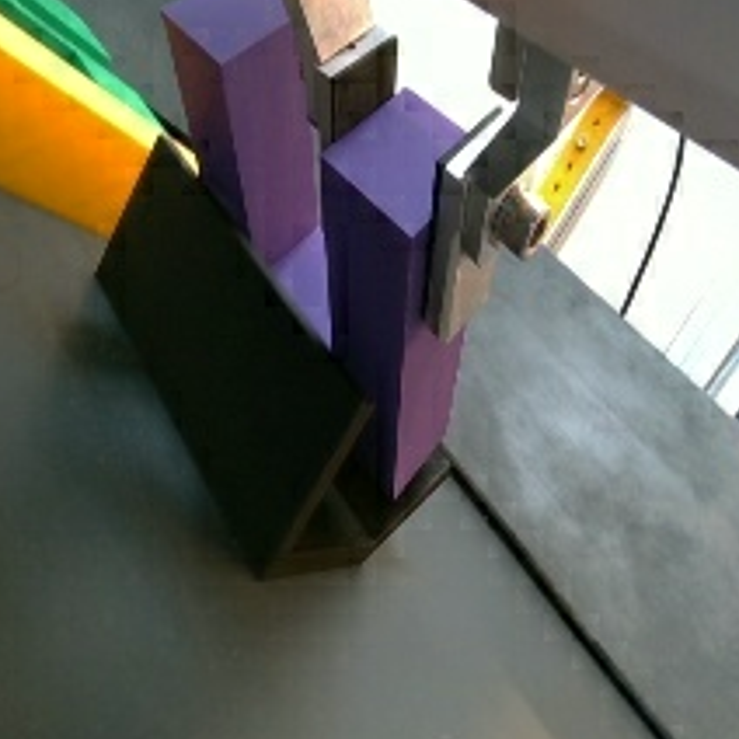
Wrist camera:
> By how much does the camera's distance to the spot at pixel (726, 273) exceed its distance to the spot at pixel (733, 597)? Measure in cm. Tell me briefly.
Looks like 14.6 centimetres.
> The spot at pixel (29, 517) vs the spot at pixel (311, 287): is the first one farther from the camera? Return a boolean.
false
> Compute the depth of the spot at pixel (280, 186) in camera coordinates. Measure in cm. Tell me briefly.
18.6 centimetres.
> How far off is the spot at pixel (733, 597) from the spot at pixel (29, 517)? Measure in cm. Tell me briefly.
Roughly 38.1 centimetres.
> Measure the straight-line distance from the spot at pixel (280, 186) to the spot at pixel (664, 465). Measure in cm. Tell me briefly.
About 32.4 centimetres, straight-line.
